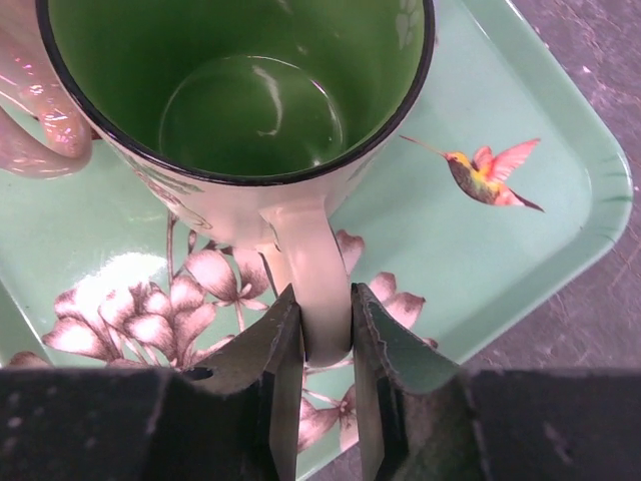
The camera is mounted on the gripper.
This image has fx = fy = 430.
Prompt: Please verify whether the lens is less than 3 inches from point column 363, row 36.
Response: no

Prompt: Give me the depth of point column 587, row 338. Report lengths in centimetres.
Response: Roughly 22.3 centimetres from the viewpoint.

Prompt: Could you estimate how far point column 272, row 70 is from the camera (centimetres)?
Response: Roughly 19.0 centimetres.

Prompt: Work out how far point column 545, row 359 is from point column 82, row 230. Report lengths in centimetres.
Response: roughly 24.6 centimetres

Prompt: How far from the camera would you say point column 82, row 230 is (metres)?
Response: 0.220 metres.

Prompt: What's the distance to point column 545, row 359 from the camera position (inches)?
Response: Depth: 8.7 inches.

